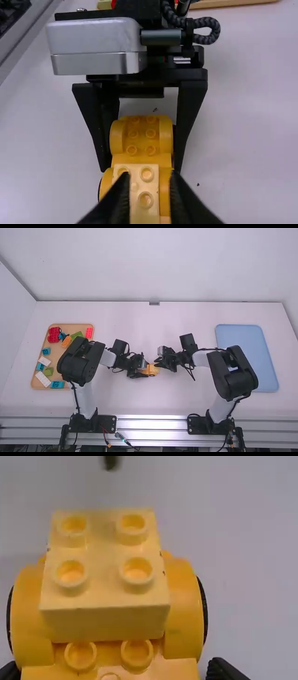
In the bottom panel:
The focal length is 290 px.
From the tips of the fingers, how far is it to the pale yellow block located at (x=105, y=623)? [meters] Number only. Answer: 0.028
